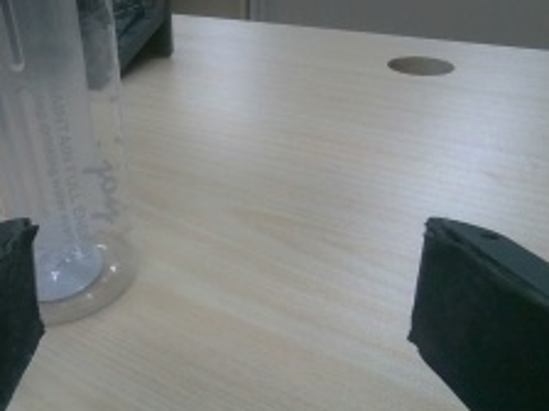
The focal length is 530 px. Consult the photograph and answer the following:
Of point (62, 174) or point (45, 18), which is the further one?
point (62, 174)

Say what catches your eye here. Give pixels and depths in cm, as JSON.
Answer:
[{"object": "cup", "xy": [15, 125], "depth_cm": 15.4}]

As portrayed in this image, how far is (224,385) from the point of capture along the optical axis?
0.17m

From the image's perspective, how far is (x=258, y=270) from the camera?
22.7 cm

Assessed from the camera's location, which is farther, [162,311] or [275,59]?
[275,59]

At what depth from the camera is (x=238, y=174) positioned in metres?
0.30

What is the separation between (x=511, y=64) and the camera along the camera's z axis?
46.6cm

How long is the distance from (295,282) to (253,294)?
0.02 metres

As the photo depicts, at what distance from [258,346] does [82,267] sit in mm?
70

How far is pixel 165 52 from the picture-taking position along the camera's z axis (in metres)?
0.47

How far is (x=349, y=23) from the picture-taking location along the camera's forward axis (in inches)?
65.93

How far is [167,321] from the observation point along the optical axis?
198 millimetres

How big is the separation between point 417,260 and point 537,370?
16.7 centimetres

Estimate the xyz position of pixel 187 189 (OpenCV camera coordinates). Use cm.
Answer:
(-4.7, -0.8, 28.0)

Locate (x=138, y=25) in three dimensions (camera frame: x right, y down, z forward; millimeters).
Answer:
(-112, -148, 427)

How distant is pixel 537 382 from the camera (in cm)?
7.7

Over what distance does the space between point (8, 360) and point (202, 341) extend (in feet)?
0.39

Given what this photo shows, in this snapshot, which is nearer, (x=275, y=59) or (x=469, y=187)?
(x=469, y=187)
